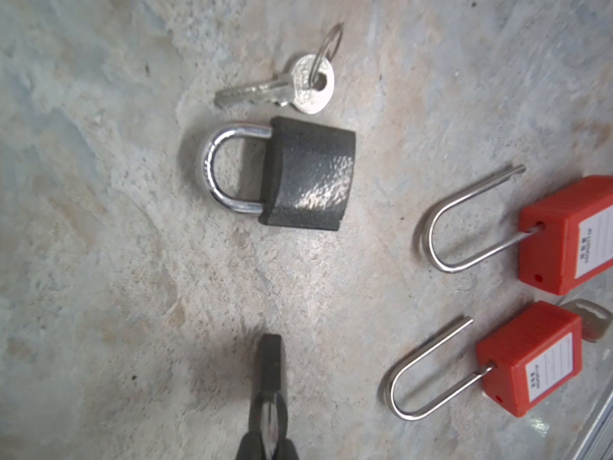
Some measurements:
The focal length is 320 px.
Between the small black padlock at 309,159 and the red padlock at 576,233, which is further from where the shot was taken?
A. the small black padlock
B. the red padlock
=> B
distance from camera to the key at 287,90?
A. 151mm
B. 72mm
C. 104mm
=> C
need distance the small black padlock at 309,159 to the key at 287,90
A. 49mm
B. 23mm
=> B
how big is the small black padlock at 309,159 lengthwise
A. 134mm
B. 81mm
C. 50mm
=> C
